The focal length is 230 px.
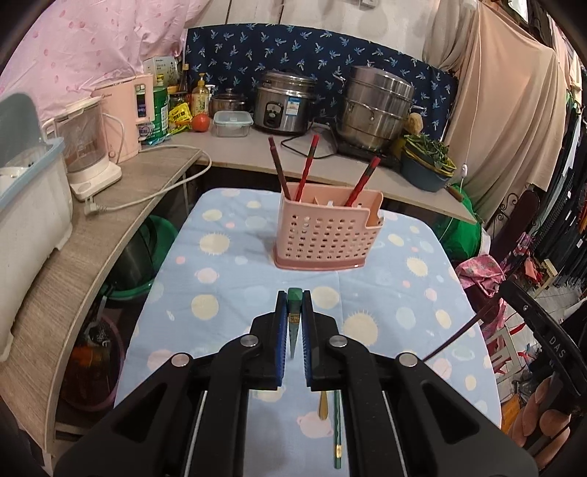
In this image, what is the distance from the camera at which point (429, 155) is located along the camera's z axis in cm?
65.6

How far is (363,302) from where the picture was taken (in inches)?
15.10

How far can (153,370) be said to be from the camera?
23.4 centimetres

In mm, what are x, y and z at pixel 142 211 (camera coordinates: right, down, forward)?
(-296, -52, 366)

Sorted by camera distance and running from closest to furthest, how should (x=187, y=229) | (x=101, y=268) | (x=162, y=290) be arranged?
1. (x=101, y=268)
2. (x=162, y=290)
3. (x=187, y=229)

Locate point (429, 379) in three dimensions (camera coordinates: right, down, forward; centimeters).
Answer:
(4.0, 4.2, 4.8)

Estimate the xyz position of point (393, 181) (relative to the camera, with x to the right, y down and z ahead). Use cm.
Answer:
(36.5, -20.9, 75.6)

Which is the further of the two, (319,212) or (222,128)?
(222,128)

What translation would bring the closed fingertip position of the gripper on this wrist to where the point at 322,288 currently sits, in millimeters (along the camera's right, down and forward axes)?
(52, 56, 266)

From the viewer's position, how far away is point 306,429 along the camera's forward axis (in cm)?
21.7

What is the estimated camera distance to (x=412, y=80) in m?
0.84

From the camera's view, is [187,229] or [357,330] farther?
[187,229]

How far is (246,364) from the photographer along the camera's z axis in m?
0.07

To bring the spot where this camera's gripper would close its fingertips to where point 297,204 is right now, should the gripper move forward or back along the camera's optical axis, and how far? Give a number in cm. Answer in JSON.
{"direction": "forward", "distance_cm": 19.5}

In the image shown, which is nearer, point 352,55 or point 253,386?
point 253,386

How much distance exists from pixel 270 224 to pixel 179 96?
29.94 inches

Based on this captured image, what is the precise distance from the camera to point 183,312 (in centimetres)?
31.4

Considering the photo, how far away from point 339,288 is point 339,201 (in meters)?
0.16

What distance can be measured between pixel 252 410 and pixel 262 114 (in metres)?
0.91

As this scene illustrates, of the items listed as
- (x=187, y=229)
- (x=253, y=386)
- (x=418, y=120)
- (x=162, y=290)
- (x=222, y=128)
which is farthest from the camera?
(x=418, y=120)

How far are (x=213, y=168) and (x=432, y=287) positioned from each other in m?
0.74

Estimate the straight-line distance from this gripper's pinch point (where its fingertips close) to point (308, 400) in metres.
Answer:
0.22

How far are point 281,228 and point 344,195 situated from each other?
0.13 meters

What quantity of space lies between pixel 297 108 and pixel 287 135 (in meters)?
0.13

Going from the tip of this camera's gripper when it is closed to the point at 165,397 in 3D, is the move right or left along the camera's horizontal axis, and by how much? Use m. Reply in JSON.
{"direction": "left", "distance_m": 0.035}

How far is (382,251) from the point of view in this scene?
1.629 feet

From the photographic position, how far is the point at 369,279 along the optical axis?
426mm
